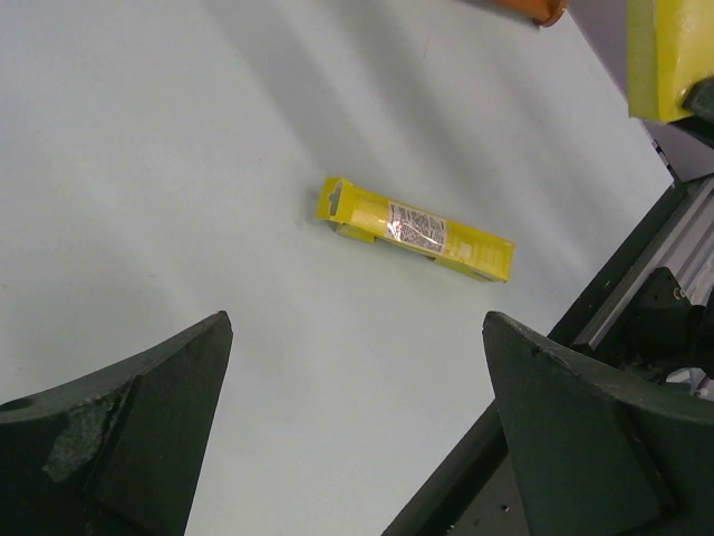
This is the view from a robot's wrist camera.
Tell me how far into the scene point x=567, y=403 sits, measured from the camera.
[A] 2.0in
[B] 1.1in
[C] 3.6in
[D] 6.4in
[C] 3.6in
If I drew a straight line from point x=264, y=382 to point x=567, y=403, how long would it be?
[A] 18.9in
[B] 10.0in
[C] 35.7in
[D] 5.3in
[B] 10.0in
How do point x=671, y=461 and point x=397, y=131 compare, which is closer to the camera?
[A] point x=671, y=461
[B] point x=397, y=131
[A] point x=671, y=461
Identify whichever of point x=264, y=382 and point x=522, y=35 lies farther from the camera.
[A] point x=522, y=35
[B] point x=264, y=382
[A] point x=522, y=35
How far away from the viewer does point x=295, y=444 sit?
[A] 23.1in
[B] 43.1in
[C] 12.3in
[C] 12.3in
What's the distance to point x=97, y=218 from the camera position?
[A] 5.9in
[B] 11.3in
[B] 11.3in
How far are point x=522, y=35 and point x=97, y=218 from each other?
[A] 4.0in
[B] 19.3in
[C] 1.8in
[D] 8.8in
[B] 19.3in
